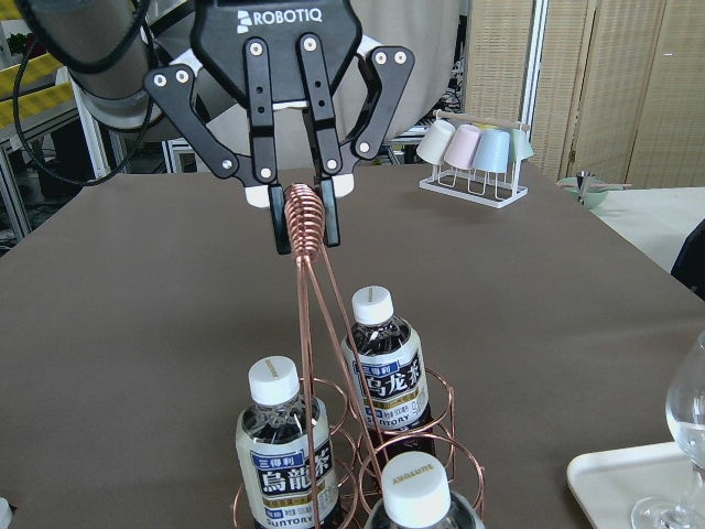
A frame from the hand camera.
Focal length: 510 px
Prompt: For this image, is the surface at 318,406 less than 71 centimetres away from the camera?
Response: yes

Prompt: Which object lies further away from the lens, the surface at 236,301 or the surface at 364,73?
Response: My answer is the surface at 236,301.

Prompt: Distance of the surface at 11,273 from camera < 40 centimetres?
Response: no

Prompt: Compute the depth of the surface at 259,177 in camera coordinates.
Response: I'd estimate 25.0 centimetres.

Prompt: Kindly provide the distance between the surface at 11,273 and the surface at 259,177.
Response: Straight line: 87.9 centimetres.

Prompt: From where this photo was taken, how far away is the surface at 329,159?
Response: Somewhere near 25.7 centimetres.

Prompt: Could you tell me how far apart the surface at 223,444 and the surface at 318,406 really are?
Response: Close to 25.9 centimetres.

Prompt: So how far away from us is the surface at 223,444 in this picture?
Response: Maybe 54.9 centimetres.

